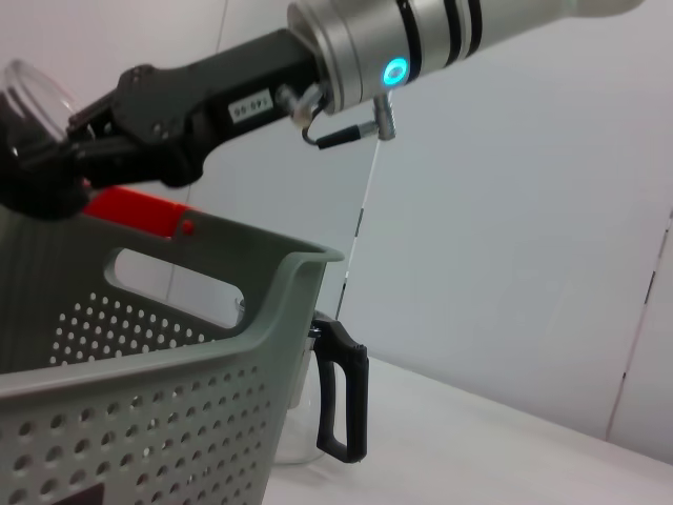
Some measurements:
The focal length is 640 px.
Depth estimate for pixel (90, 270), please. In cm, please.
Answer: 42.4cm.
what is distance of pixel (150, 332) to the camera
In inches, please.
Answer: 16.1in.
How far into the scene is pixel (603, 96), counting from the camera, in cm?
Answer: 81.5cm.
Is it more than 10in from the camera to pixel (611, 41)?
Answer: Yep.
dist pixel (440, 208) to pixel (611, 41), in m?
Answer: 0.297m.
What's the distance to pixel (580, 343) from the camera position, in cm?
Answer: 82.4cm.
